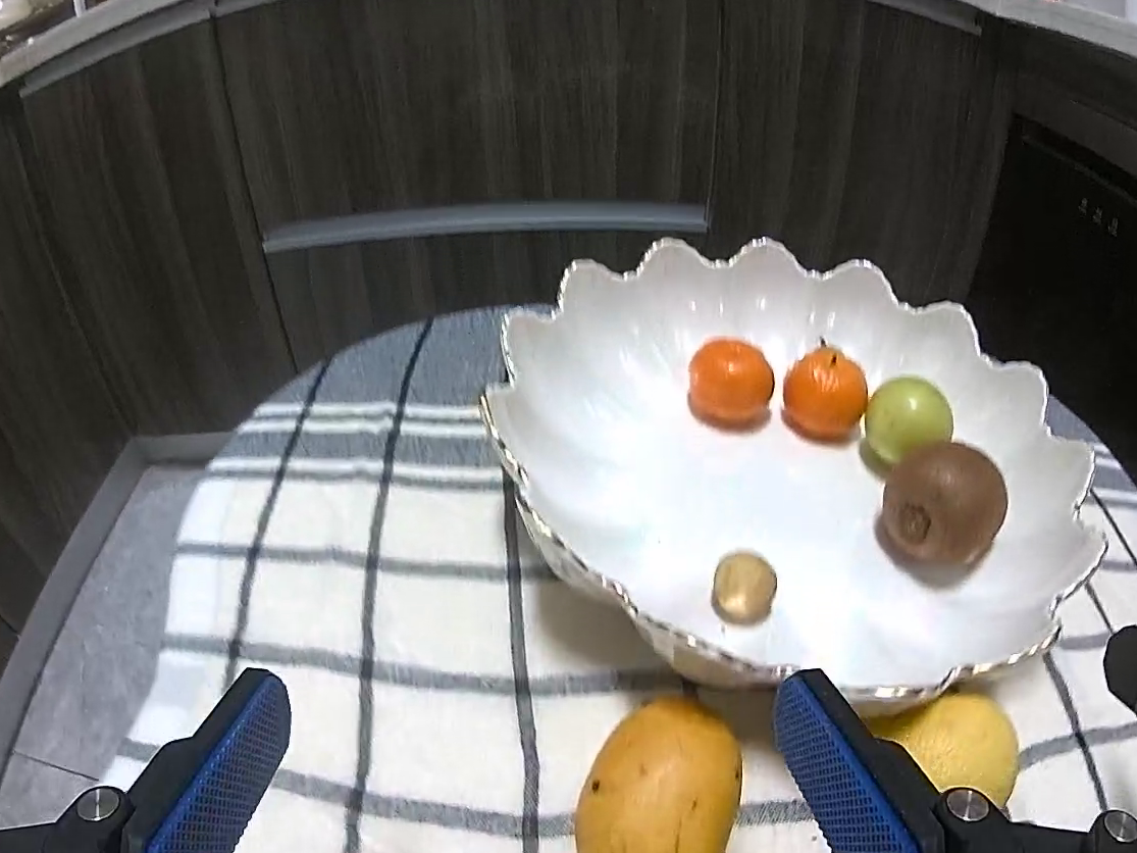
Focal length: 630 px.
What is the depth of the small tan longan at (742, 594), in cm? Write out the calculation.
True span ≈ 2.8 cm
Endpoints: (738, 624), (750, 551)
Span in pixels = √((750 - 738)² + (624 - 551)²) = 74 px
Depth = focal length · true span / span in pixels = 630 · 2.8 / 74 = 23.8 cm
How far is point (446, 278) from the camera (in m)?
0.779
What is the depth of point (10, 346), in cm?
64.9
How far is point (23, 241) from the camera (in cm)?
63.5
